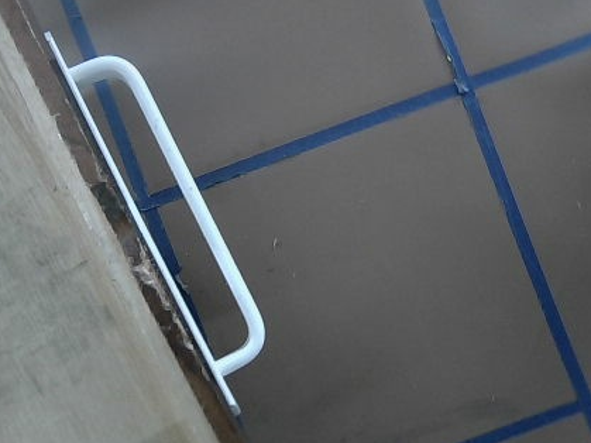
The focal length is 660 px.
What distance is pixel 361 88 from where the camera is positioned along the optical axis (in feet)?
1.54

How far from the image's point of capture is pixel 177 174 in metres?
0.31

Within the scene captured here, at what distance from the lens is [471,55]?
474 millimetres

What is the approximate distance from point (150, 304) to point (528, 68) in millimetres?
331

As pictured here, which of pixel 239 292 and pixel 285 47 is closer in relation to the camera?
pixel 239 292

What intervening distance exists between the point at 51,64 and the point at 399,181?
25.8cm

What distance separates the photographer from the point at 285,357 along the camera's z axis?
0.45 m

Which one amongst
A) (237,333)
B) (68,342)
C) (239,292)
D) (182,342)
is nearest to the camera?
(182,342)

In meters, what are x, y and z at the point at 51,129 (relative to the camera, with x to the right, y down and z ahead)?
(-0.110, -0.042, 0.295)

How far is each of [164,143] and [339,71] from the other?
0.20m

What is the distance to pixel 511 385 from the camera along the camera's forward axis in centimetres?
45.8

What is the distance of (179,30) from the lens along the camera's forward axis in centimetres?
46.7

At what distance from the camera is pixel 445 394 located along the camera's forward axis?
456mm

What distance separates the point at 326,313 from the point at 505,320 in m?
0.12

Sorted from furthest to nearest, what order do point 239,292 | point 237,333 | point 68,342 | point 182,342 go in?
point 237,333 > point 68,342 > point 239,292 > point 182,342

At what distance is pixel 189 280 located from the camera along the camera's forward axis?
455 mm

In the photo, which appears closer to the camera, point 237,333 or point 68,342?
point 68,342

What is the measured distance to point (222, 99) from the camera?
0.47 metres

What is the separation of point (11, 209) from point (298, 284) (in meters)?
0.20

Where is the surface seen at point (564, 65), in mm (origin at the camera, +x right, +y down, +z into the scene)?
(188, -108, 477)

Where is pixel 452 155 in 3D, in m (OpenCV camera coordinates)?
(0.109, -0.045, 0.468)

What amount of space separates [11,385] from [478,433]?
31.0cm

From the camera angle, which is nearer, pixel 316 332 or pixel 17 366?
pixel 17 366
